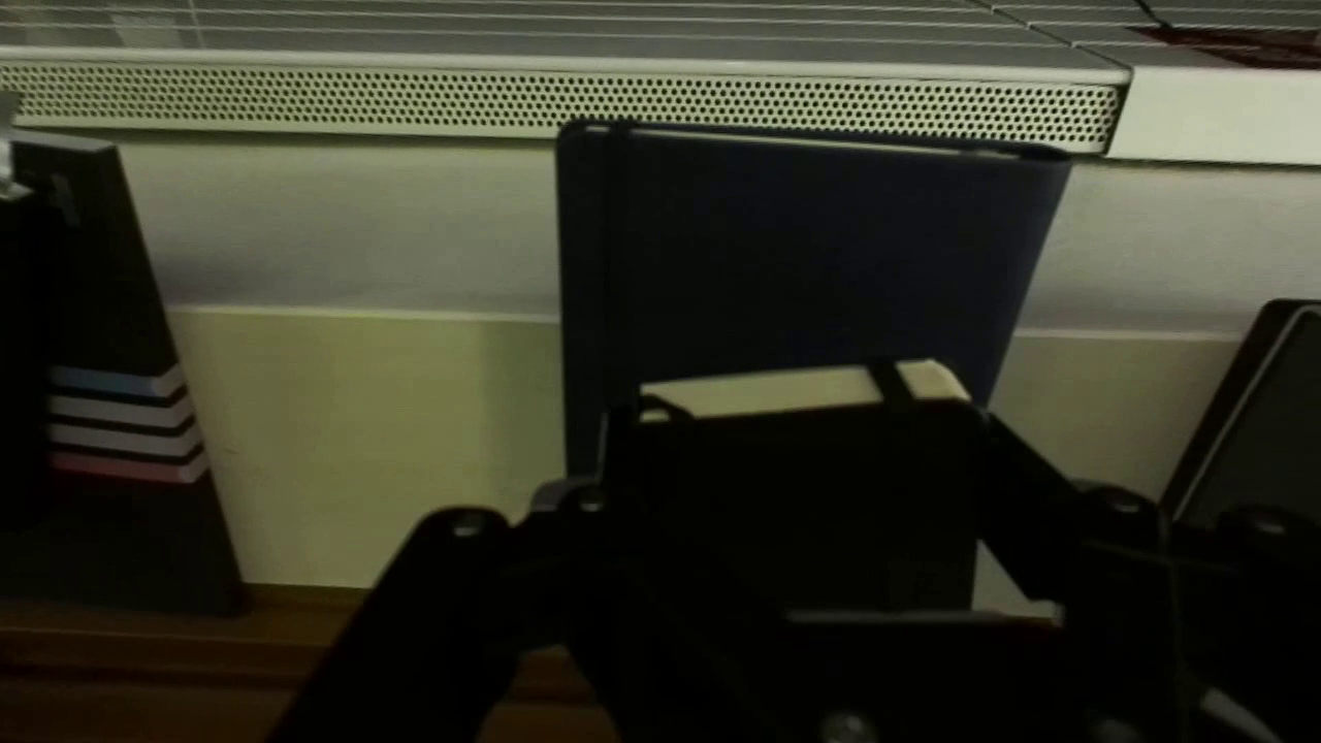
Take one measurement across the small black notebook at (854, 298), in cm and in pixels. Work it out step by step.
True size ≈ 13.9 cm
Endpoints: (561, 298), (1023, 298)
Size in the image = 1023 - 561 = 462 px
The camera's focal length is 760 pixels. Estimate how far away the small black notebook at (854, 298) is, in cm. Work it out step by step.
Distance from the camera = focal length × true size / size in the image = 760 × 13.9 / 462 = 22.9 cm
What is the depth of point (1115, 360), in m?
0.257
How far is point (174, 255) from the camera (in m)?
0.296
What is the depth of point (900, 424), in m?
0.151
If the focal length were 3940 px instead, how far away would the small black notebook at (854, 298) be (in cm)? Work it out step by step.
Distance from the camera = focal length × true size / size in the image = 3940 × 13.9 / 462 = 118.5 cm
